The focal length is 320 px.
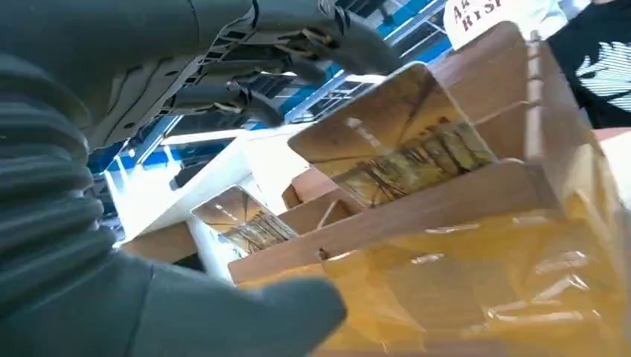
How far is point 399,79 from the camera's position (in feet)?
0.28

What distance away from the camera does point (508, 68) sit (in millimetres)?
173

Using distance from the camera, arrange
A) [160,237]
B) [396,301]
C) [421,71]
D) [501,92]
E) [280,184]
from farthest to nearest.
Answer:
[160,237]
[280,184]
[501,92]
[396,301]
[421,71]

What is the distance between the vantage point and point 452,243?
110 mm

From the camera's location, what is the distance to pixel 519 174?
9.3cm

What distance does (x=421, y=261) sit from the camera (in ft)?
0.39

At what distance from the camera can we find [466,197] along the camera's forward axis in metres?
0.10

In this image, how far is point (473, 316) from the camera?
0.11 meters

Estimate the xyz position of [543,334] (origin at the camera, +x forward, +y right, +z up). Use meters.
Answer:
(0.094, 0.065, -0.045)

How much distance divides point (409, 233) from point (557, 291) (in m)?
0.05

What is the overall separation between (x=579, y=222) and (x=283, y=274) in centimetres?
13.6

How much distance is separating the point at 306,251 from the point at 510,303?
9.2 centimetres

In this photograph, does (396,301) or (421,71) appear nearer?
(421,71)

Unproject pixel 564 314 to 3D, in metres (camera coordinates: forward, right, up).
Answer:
(0.090, 0.068, -0.037)

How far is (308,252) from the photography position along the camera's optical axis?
161 mm

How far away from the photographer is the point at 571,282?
0.09 metres

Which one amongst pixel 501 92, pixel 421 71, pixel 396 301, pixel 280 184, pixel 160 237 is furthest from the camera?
pixel 160 237

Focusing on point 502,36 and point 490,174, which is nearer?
point 490,174

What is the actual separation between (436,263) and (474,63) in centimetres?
16.1

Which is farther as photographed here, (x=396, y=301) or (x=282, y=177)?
(x=282, y=177)

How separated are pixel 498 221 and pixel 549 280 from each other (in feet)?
0.07

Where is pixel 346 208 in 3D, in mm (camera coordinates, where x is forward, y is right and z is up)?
(174, 13, -13)

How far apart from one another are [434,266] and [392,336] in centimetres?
4.1
